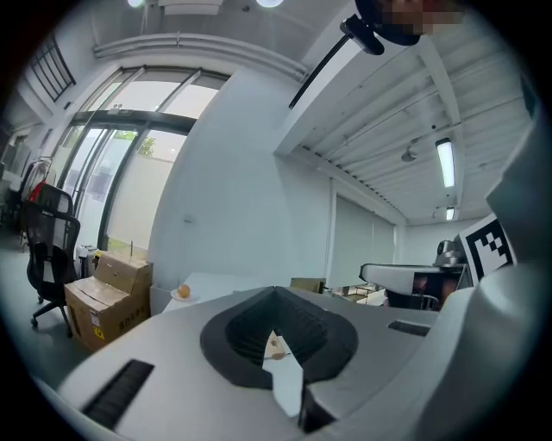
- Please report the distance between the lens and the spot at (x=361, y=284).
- approximately 254 cm
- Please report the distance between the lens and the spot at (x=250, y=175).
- approximately 158 cm
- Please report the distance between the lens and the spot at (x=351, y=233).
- approximately 253 cm
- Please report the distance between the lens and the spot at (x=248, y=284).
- approximately 102 cm
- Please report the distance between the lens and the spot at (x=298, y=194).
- approximately 184 cm
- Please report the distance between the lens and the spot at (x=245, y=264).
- approximately 142 cm
